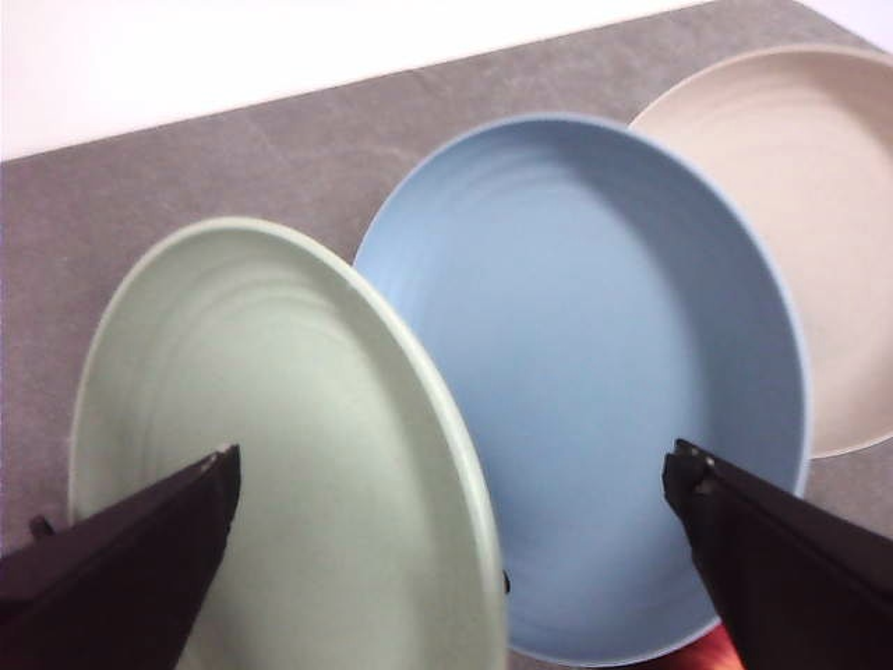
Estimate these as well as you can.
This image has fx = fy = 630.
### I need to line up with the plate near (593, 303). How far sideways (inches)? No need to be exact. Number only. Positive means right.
2

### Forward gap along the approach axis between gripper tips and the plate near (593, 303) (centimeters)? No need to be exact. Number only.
11

